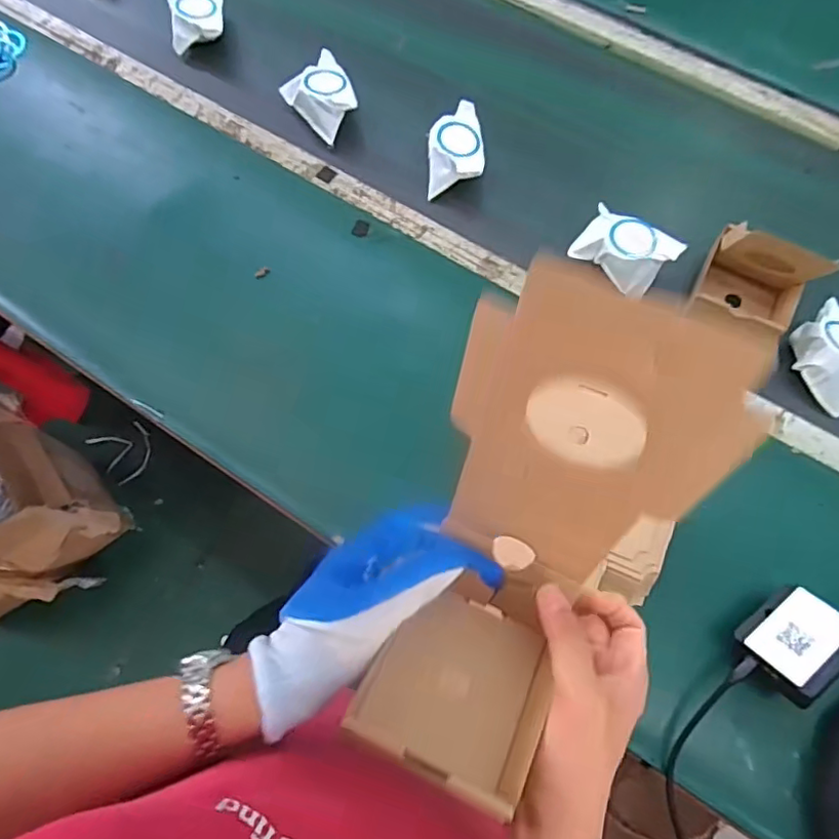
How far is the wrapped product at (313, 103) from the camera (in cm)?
77.7
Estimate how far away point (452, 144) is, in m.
0.718
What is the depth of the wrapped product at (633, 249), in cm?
69.1
